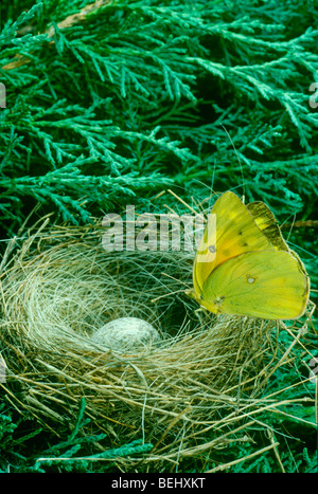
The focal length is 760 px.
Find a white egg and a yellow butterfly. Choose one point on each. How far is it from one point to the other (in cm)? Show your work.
White egg: at (126, 334), depth ≈ 19.7 cm
Yellow butterfly: at (248, 264), depth ≈ 18.4 cm
Difference across the image ≈ 3.5 cm
Depth difference = 19.7 - 18.4 = 1.3 cm
Straight-line distance = √(difference across the image² + depth difference²) = √(3.5² + 1.3²) = 3.7 cm
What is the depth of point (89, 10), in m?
0.230
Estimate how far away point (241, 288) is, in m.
0.186
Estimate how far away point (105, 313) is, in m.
0.221
